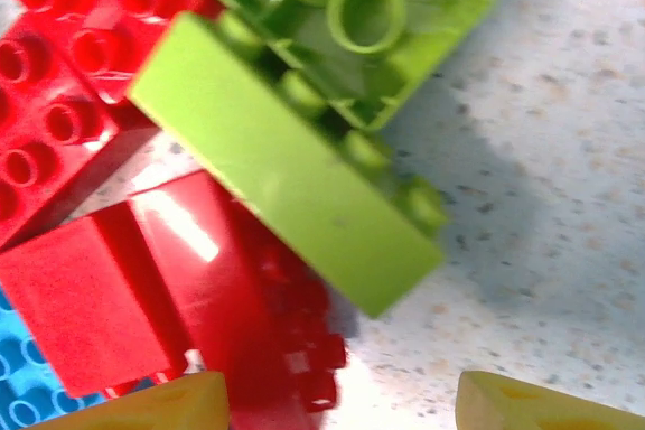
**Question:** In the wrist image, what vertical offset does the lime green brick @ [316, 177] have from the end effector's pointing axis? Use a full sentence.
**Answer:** The gripper's vertical error to the lime green brick @ [316, 177], expressed in its own frame, is 5 cm up.

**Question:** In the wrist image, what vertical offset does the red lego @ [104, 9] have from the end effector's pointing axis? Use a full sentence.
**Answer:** The gripper's vertical error to the red lego @ [104, 9], expressed in its own frame, is 7 cm up.

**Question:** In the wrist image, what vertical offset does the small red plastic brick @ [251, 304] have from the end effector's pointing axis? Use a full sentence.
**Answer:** The gripper's vertical error to the small red plastic brick @ [251, 304], expressed in its own frame, is 2 cm up.

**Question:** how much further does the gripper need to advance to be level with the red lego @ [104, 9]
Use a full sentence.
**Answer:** In the gripper's forward direction, the gap from the tips to the red lego @ [104, 9] measures 3 cm.

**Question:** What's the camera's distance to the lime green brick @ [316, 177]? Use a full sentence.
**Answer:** The distance between the camera and the lime green brick @ [316, 177] comes out to 8 cm.

